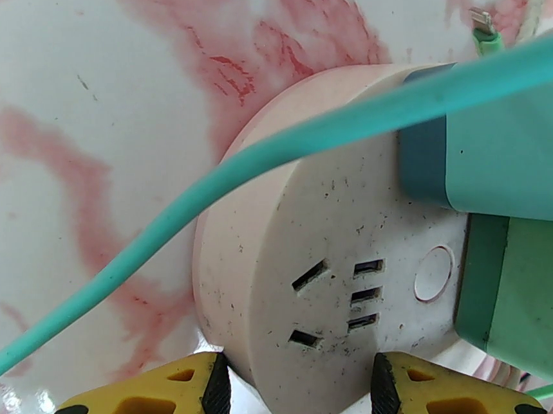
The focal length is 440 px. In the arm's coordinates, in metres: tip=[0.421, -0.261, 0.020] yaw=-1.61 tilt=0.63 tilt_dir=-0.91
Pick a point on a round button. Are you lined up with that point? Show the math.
Round button: at (434, 273)
Spot straight below the gripper: (274, 357)
Gap right in the image ≈ 0.035 m
Gap up in the image ≈ 0.018 m
Image right, in the arm's axes = (cos(yaw), sin(yaw)) = (cos(-1.61), sin(-1.61)) = (-0.039, -0.999)
Image up, in the arm's axes = (-sin(yaw), cos(yaw)) = (0.999, -0.039)
Move = gap right × image right + gap up × image up = 0.035 × (-0.039, -0.999) + 0.018 × (0.999, -0.039) = (0.017, -0.036) m
New position = tip + move = (0.421, -0.261) + (0.017, -0.036) = (0.438, -0.297) m
Length of the move = √(0.017² + (-0.036)²) = 0.040 m
Lined up (within 0.02 m)? 0.040 ≥ 0.02, so no
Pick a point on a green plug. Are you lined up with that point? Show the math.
Green plug: at (541, 289)
Spot straight below the gripper: (274, 357)
Gap right in the image ≈ 0.041 m
Gap up in the image ≈ 0.020 m
Image right, in the arm's axes = (cos(yaw), sin(yaw)) = (cos(-1.61), sin(-1.61)) = (-0.039, -0.999)
Image up, in the arm's axes = (-sin(yaw), cos(yaw)) = (0.999, -0.039)
Move = gap right × image right + gap up × image up = 0.041 × (-0.039, -0.999) + 0.020 × (0.999, -0.039) = (0.018, -0.042) m
New position = tip + move = (0.421, -0.261) + (0.018, -0.042) = (0.439, -0.303) m
Length of the move = √(0.018² + (-0.042)²) = 0.046 m
Lined up (within 0.02 m)? 0.046 ≥ 0.02, so no
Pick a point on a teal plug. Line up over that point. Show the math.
Teal plug: at (528, 148)
Spot straight below the gripper: (274, 357)
Gap right in the image ≈ 0.025 m
Gap up in the image ≈ 0.050 m
Image right, in the arm's axes = (cos(yaw), sin(yaw)) = (cos(-1.61), sin(-1.61)) = (-0.039, -0.999)
Image up, in the arm's axes = (-sin(yaw), cos(yaw)) = (0.999, -0.039)
Move = gap right × image right + gap up × image up = 0.025 × (-0.039, -0.999) + 0.050 × (0.999, -0.039) = (0.049, -0.027) m
New position = tip + move = (0.421, -0.261) + (0.049, -0.027) = (0.470, -0.288) m
Length of the move = √(0.049² + (-0.027)²) = 0.056 m
Lined up already (within 0.02 m)? 0.056 ≥ 0.02, so no
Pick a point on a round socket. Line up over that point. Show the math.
Round socket: at (317, 243)
Spot straight below the gripper: (274, 357)
Gap right in the image ≈ 0.003 m
Gap up in the image ≈ 0.030 m
Image right, in the arm's axes = (cos(yaw), sin(yaw)) = (cos(-1.61), sin(-1.61)) = (-0.039, -0.999)
Image up, in the arm's axes = (-sin(yaw), cos(yaw)) = (0.999, -0.039)
Move = gap right × image right + gap up × image up = 0.003 × (-0.039, -0.999) + 0.030 × (0.999, -0.039) = (0.030, -0.004) m
New position = tip + move = (0.421, -0.261) + (0.030, -0.004) = (0.451, -0.265) m
Length of the move = √(0.030² + (-0.004)²) = 0.030 m
Lined up already (within 0.02 m)? 0.030 ≥ 0.02, so no
